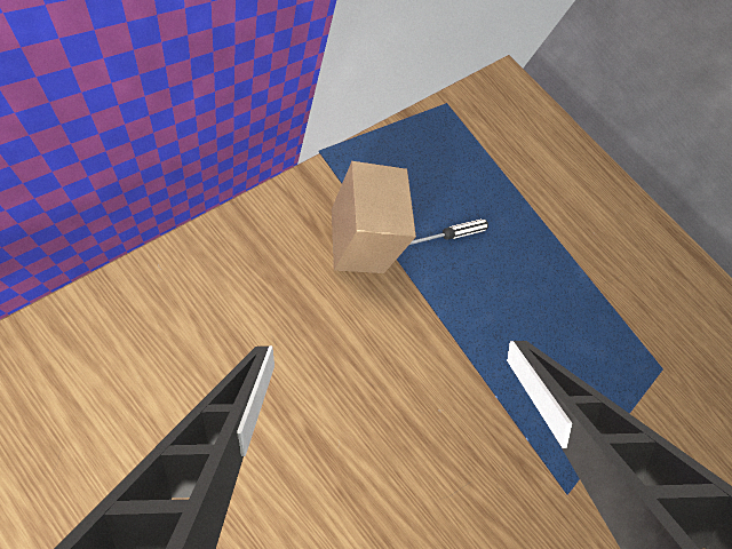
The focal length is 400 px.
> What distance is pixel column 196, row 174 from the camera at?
92.5 cm
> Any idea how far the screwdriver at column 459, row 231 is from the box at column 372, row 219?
14.2 cm
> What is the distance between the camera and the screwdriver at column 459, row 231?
41.9 cm
